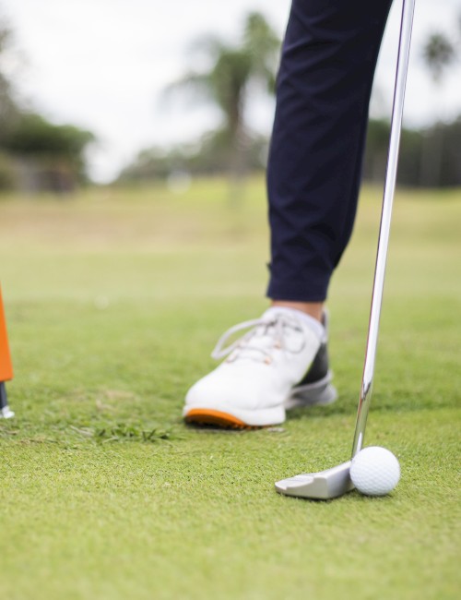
camera range to the white golf shoe	118.1 cm
the shoelace camera range	122.5 cm
the white golf shoe span across	12.1 cm
the golf ball at (374, 471)-the shoe sole at (234, 417) closer to camera	the golf ball
the golf ball at (374, 471) width (real)	4.2 cm
